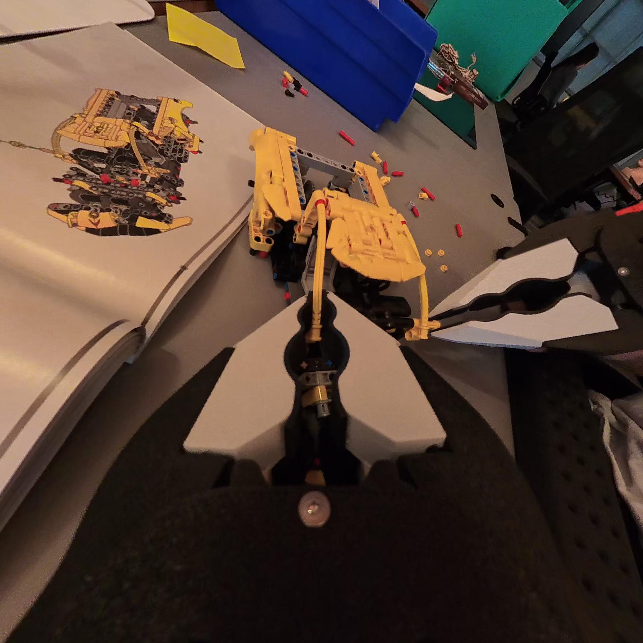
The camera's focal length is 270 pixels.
(1) At what distance from the camera does the open instruction booklet @ x=104, y=243 appear, in m? Answer in a sentence.
Solution: The depth is 0.137 meters.
(2) At what distance from the camera does the blue bin @ x=330, y=52 appear, in m? Answer in a sentence.
Solution: The depth is 0.349 meters.
(3) At what distance from the camera does the spot at pixel x=626, y=425 appear, in m? Answer in a sentence.
Solution: The depth is 0.269 meters.
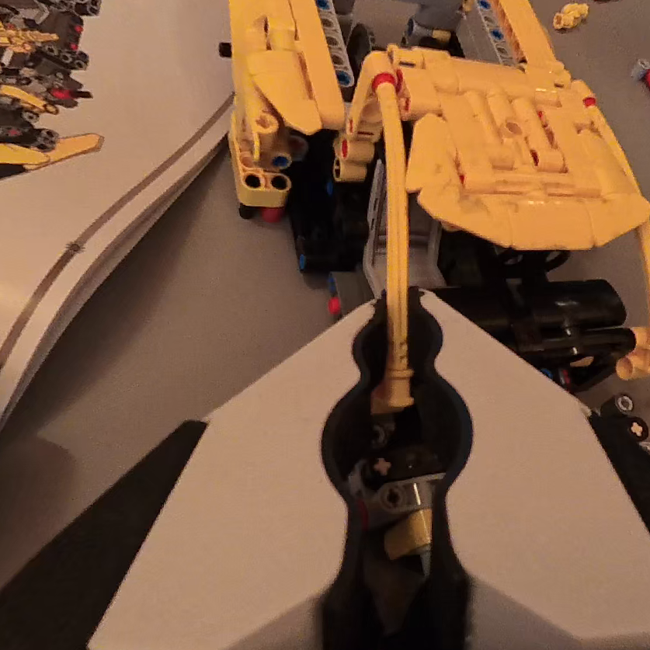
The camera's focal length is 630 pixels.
(4) At what distance from the camera does the thin yellow hose @ x=394, y=228 appear, in m? Answer in a sentence.
Solution: The depth is 0.140 meters.
(5) At what distance from the camera does the spot at pixel x=243, y=343 appear, in m? Answer in a sentence.
Solution: The depth is 0.186 meters.
(6) At what distance from the camera does the spot at pixel x=510, y=126 appear, in m? Answer in a sentence.
Solution: The depth is 0.162 meters.
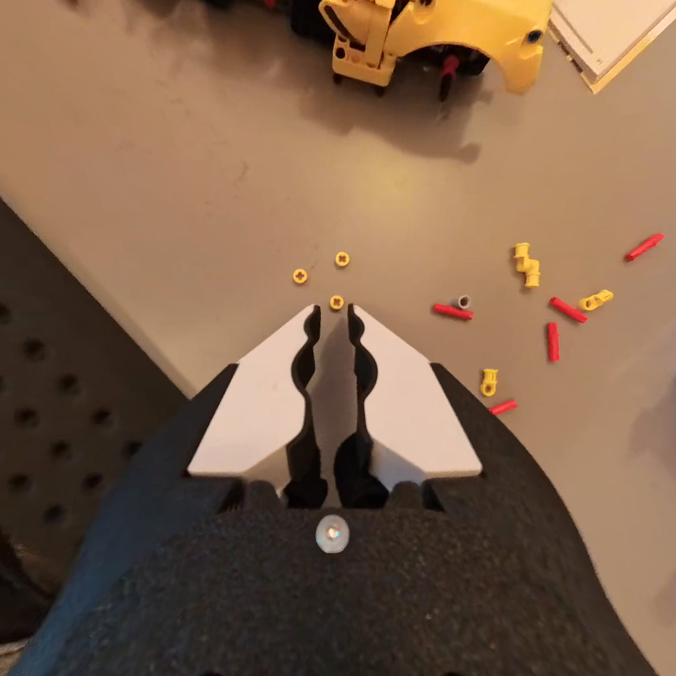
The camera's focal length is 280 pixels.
(7) At what distance from the camera does the black perforated mat @ x=55, y=402 appear, in m? Answer in a sentence.
Solution: The depth is 0.133 meters.
(8) At what distance from the camera does the spot at pixel x=620, y=170 appear, in m? Answer in a sentence.
Solution: The depth is 0.172 meters.
(9) At what distance from the camera does the spot at pixel x=187, y=130 appear, in m? Answer in a sentence.
Solution: The depth is 0.150 meters.
